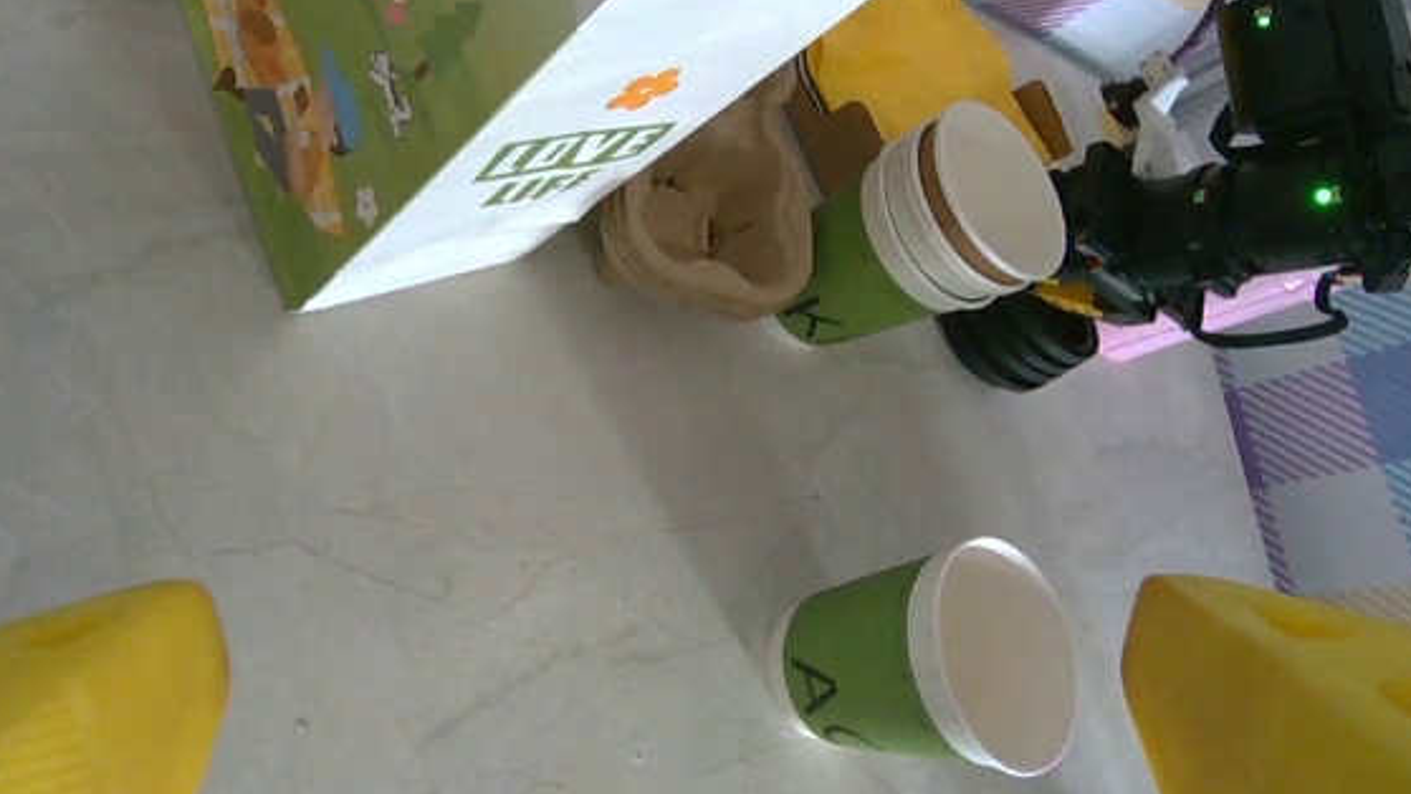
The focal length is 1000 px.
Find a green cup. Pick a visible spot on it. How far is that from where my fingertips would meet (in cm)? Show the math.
Where the fingertips would meet: at (671, 631), depth ≈ 9.3 cm
Green cup: at (939, 656), depth ≈ 36.1 cm
Ahead = object depth − fingertip depth = 36.1 − 9.3 = 26.8 cm
Right of the fingertips ≈ 10.0 cm
Down from the fingertips ≈ 11.1 cm
Distance = √(ahead² + right² + down²) = √(26.8² + 10.0² + 11.1²) = 30.7 cm
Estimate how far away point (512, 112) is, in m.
0.271
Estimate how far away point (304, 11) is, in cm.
32.8
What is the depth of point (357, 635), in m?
0.351
